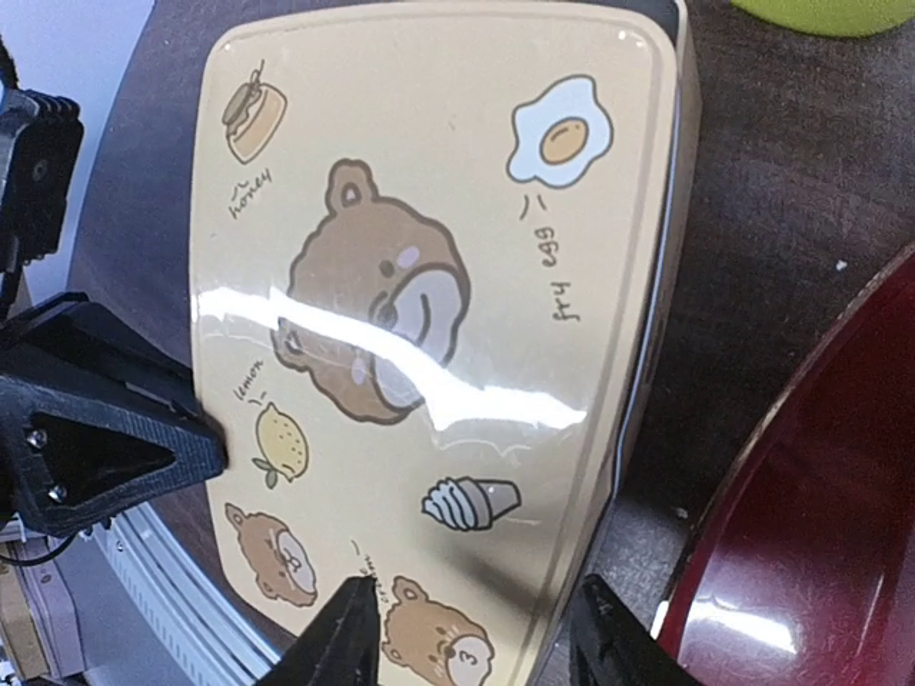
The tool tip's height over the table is 68 millimeters.
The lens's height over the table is 152 millimeters.
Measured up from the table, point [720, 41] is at 0 millimeters.
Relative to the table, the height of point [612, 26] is 80 millimeters.
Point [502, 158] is 77 millimeters above the table.
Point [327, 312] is 75 millimeters above the table.
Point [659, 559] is 0 millimeters above the table.
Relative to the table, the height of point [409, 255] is 75 millimeters.
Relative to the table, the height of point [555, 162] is 76 millimeters.
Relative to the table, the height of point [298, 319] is 76 millimeters.
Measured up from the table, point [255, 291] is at 79 millimeters.
